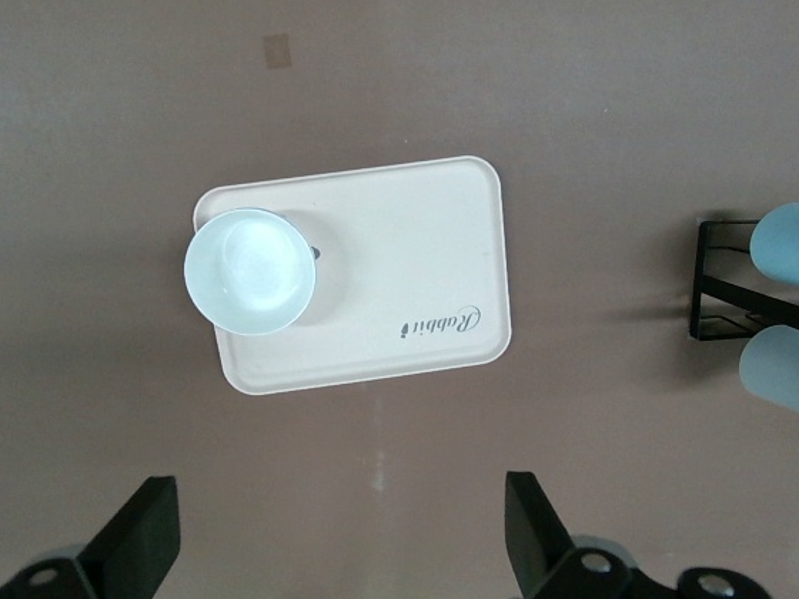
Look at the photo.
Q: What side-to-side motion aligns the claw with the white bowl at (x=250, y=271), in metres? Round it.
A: left: 0.12 metres
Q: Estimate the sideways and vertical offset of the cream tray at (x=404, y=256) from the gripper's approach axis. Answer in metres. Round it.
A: right: 0.04 metres / up: 0.05 metres
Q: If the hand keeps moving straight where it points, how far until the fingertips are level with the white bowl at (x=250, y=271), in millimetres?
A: 389 millimetres
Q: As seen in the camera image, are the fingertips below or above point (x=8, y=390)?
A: below
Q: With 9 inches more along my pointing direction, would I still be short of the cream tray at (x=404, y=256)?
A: yes
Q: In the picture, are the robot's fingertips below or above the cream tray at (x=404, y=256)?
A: below
